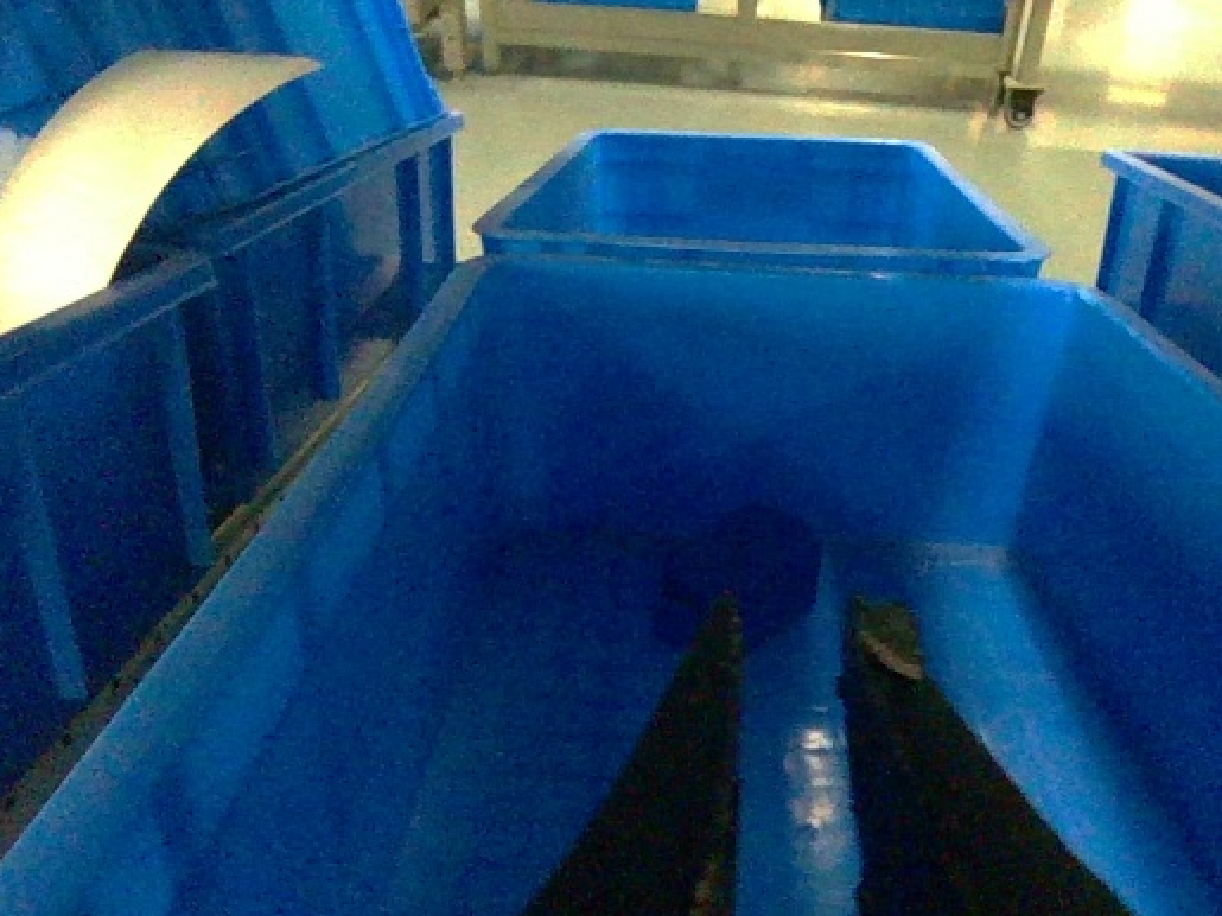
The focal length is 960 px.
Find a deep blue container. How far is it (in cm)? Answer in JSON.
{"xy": [615, 198], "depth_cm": 88.7}
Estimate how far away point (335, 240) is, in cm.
63.4
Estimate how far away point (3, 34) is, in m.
0.466
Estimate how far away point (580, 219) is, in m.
0.793
